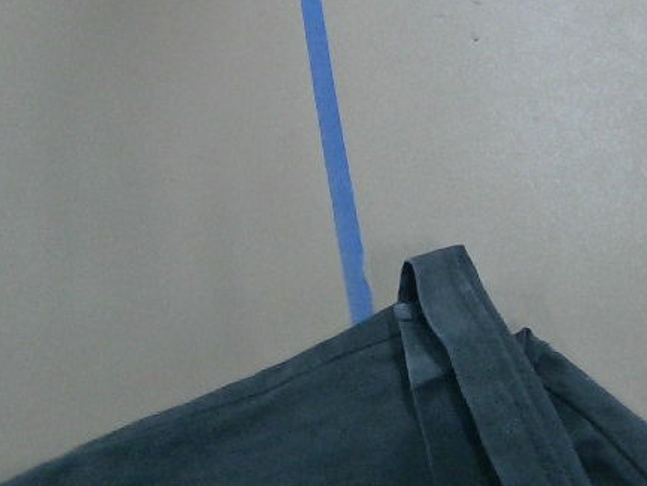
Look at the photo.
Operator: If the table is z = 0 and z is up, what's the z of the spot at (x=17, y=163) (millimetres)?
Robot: 0 millimetres
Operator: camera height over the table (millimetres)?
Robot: 266 millimetres
